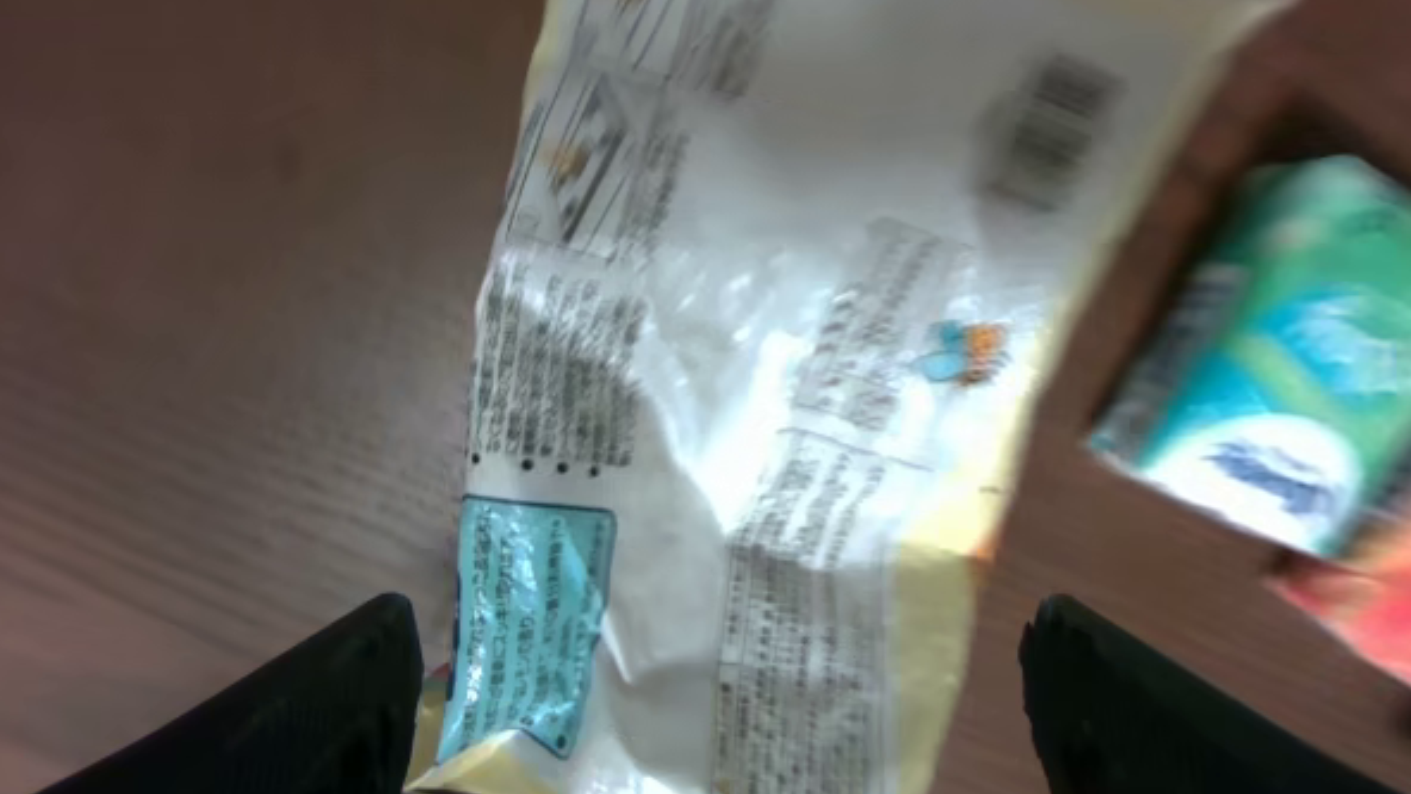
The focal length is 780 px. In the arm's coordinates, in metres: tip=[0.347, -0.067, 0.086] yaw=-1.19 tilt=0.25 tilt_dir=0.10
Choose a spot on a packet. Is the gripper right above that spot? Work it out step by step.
Packet: pixel (1295, 375)
Spot straight below the gripper: (690, 465)
Offset right in the picture ≈ 0.122 m
Offset up in the picture ≈ 0.019 m
Picture right, in the arm's axes = (cos(yaw), sin(yaw)) = (cos(-1.19), sin(-1.19)) = (0.372, -0.928)
Picture up, in the arm's axes = (-sin(yaw), cos(yaw)) = (0.928, 0.372)
Move = offset right × picture right + offset up × picture up = 0.122 × (0.372, -0.928) + 0.019 × (0.928, 0.372) = (0.063, -0.106) m
Target = tip + move = (0.347, -0.067) + (0.063, -0.106) = (0.410, -0.173) m
Length of the move = √(0.063² + (-0.106)²) = 0.123 m
Lined up (within 0.02 m)? 0.123 ≥ 0.02, so no
